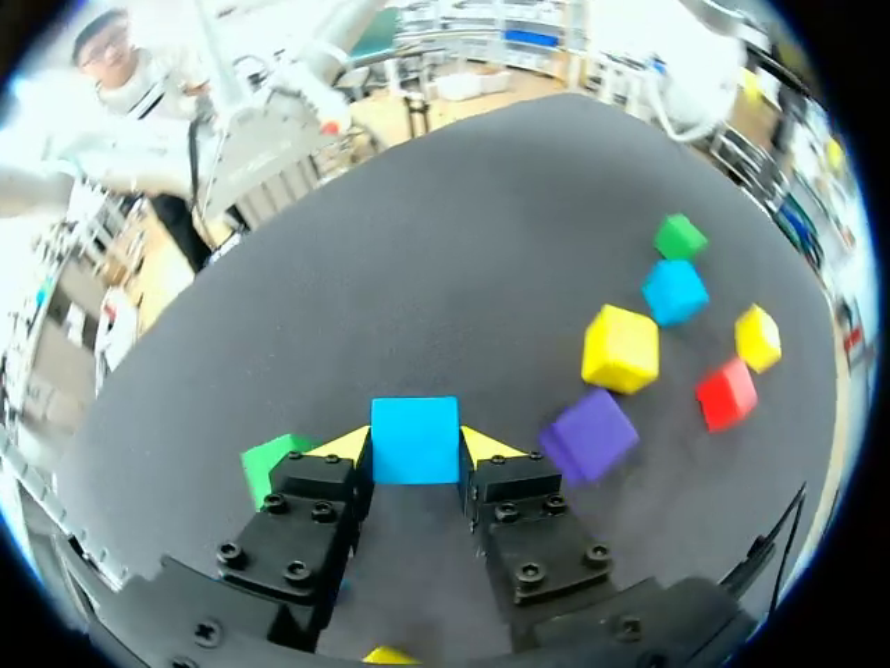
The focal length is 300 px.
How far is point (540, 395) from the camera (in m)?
0.14
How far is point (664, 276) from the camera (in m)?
0.13
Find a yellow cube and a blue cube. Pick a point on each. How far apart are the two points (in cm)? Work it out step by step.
Yellow cube: at (619, 362), depth ≈ 11.2 cm
Blue cube: at (415, 432), depth ≈ 9.6 cm
Difference across the image ≈ 9.3 cm
Depth difference = 11.2 − 9.6 = 1.6 cm
Total distance = √(difference across the image² + depth difference²) = √(9.3² + 1.6²) = 9.4 cm
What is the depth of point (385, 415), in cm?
9.8
